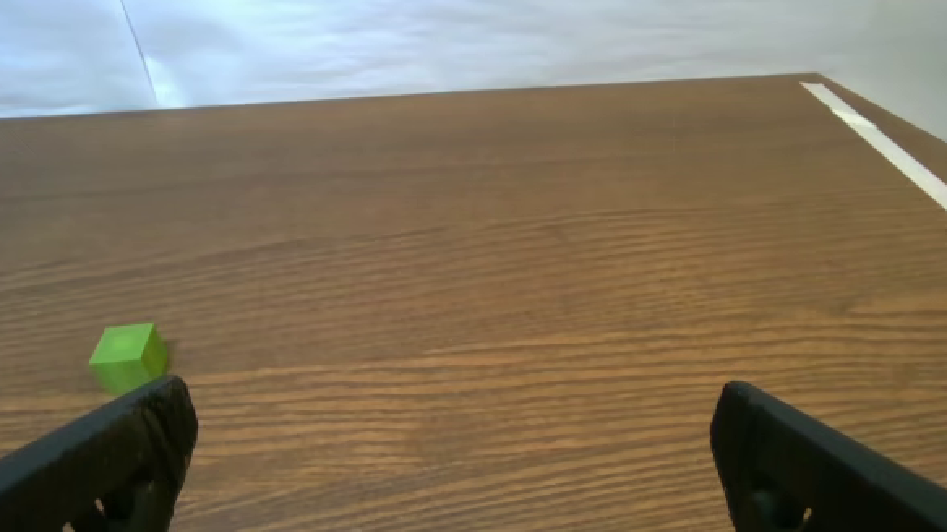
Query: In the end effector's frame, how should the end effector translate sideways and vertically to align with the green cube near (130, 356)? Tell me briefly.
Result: It's 7.0 inches to the left and 4.5 inches down.
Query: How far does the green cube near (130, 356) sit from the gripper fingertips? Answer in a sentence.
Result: The straight-line distance between the gripper tips and the green cube near (130, 356) is 10.1 inches.
